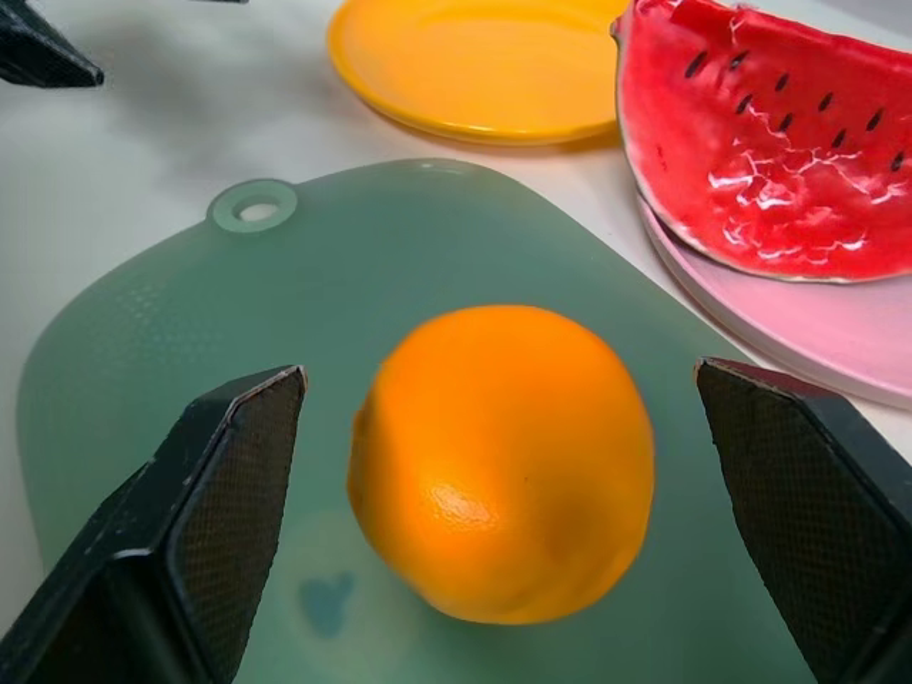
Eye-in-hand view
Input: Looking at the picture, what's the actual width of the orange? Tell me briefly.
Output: Maybe 6.1cm.
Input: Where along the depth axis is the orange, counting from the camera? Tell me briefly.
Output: 10.0cm, roughly.
